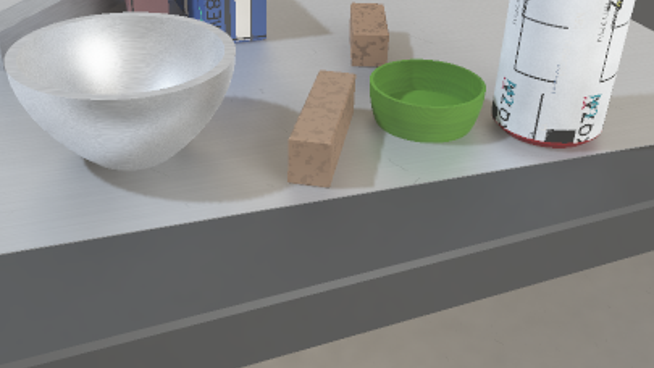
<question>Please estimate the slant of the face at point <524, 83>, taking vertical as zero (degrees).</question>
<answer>0</answer>
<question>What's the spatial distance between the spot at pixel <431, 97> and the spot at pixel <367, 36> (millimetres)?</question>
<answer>58</answer>
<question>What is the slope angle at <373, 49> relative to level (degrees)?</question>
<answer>90</answer>
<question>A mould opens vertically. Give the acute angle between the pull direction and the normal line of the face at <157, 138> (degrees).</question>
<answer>61</answer>
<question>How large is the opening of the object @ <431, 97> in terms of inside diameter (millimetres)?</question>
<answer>52</answer>
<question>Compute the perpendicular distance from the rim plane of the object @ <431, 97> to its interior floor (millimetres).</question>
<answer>16</answer>
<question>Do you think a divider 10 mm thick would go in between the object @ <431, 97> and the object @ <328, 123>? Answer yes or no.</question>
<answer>no</answer>
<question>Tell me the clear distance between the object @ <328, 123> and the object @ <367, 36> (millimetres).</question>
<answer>58</answer>
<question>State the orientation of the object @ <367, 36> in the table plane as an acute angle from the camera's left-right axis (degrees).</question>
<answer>90</answer>
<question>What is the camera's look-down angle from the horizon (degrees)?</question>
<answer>32</answer>
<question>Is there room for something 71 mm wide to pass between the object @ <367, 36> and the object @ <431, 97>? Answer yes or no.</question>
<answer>no</answer>
